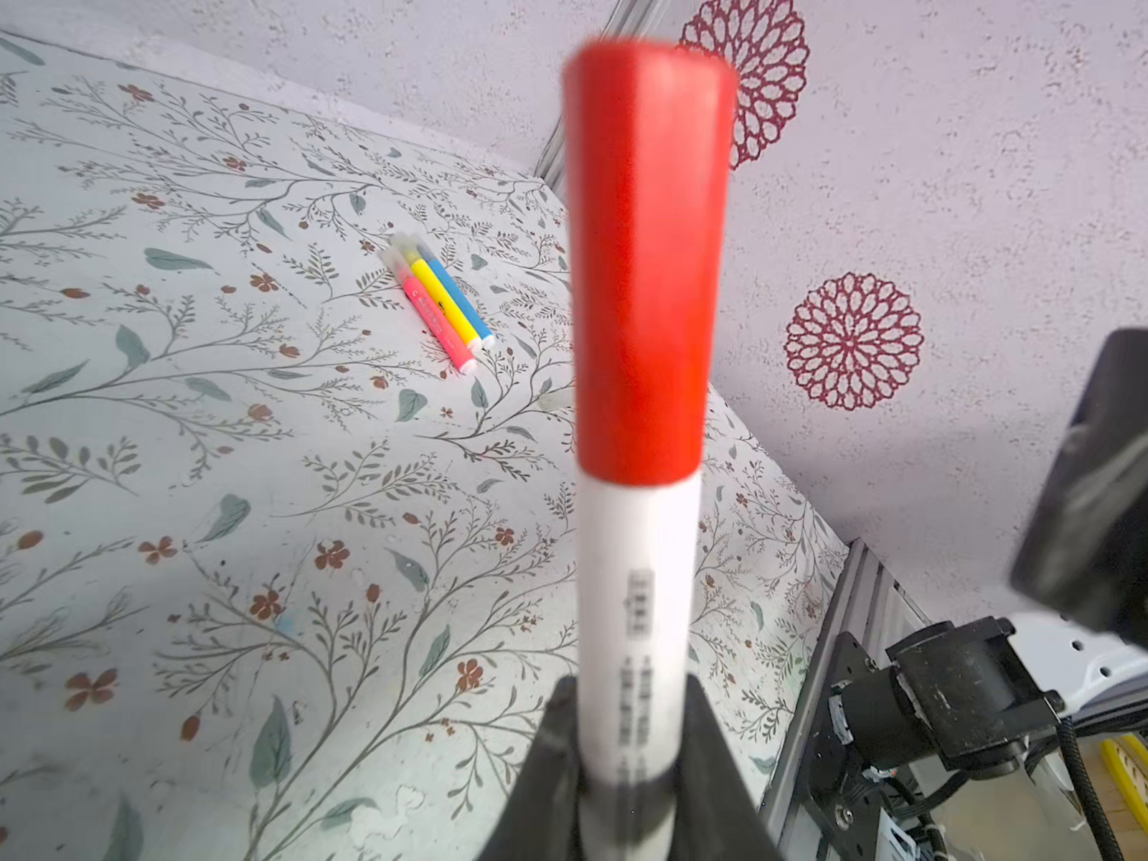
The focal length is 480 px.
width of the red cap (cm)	1.5
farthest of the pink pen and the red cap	pink pen
